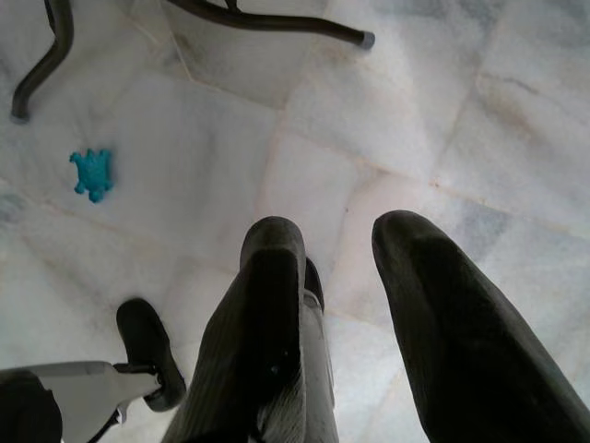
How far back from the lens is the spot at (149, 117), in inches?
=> Roughly 25.5 inches from the viewpoint.
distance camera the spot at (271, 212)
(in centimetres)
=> Maybe 63.6 centimetres.
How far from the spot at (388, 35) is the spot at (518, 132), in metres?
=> Around 0.272 metres, point to point.
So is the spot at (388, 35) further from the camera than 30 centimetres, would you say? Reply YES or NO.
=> YES
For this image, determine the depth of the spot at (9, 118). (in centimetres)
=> It's roughly 66.4 centimetres from the lens.
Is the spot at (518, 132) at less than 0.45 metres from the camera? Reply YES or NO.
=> NO
